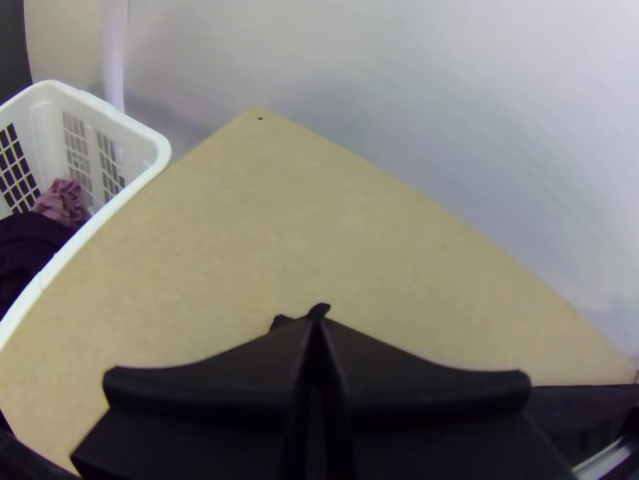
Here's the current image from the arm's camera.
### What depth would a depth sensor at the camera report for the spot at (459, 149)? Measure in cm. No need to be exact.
Approx. 40 centimeters.

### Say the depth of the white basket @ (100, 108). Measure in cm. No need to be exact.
Approx. 32 centimeters.

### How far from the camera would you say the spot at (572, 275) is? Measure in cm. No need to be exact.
Approx. 43 centimeters.

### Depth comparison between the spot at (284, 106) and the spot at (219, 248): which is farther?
The spot at (284, 106).

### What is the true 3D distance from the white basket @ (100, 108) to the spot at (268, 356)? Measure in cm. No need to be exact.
Approx. 45 centimeters.

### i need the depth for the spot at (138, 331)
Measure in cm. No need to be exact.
Approx. 20 centimeters.

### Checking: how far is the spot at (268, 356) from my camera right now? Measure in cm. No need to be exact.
Approx. 6 centimeters.

